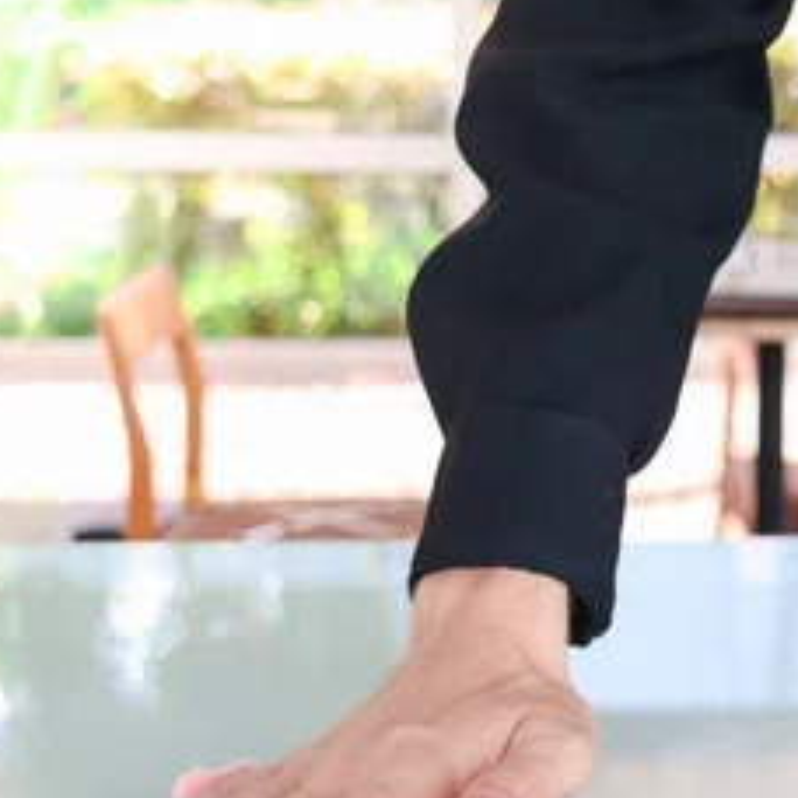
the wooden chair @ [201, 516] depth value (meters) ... 4.46
